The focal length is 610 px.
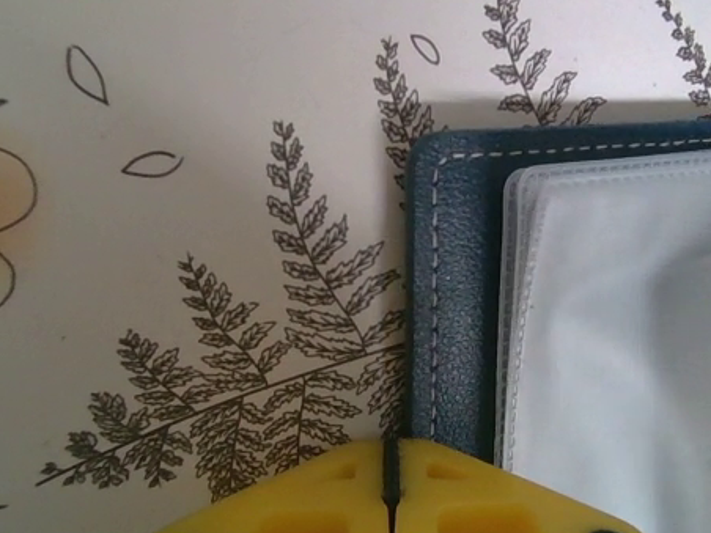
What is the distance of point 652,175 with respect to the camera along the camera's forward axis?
89 millimetres

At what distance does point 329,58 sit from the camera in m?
0.079

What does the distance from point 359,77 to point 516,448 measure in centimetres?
5.9

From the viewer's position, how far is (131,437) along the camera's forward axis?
3.25 inches

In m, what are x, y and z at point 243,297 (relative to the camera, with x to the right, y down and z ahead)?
(-0.015, 0.004, 0.083)

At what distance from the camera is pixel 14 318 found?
7.5cm

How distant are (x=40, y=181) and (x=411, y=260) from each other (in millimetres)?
48

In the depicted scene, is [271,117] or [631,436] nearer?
[271,117]

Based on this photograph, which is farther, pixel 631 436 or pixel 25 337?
pixel 631 436

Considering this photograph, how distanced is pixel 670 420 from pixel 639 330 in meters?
0.018

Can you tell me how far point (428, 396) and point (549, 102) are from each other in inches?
1.87

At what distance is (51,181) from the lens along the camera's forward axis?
7.2cm

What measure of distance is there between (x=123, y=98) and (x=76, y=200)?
0.013 metres

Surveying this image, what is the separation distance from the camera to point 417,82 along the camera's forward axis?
8.3 cm

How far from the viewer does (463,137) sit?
8.4 centimetres

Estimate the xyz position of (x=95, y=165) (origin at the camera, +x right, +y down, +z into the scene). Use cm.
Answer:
(-3.1, -1.2, 7.3)

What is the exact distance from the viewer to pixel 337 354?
0.292 feet

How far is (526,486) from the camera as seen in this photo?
0.073 m

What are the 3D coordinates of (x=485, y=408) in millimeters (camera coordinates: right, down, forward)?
(20, 21, 93)

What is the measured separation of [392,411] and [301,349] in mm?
18
